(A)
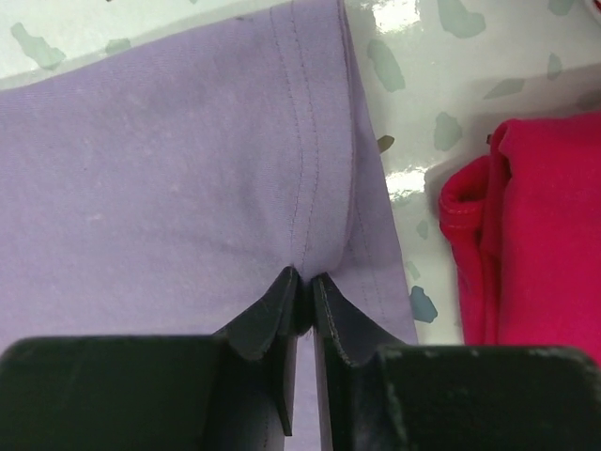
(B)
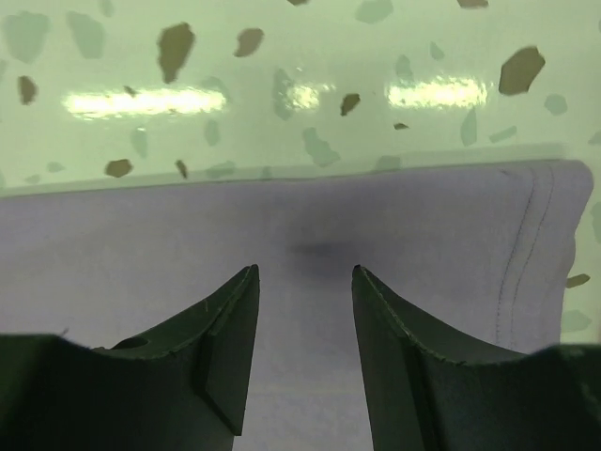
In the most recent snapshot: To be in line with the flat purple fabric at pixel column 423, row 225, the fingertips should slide 5cm right.
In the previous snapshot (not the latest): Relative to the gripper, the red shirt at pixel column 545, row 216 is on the right.
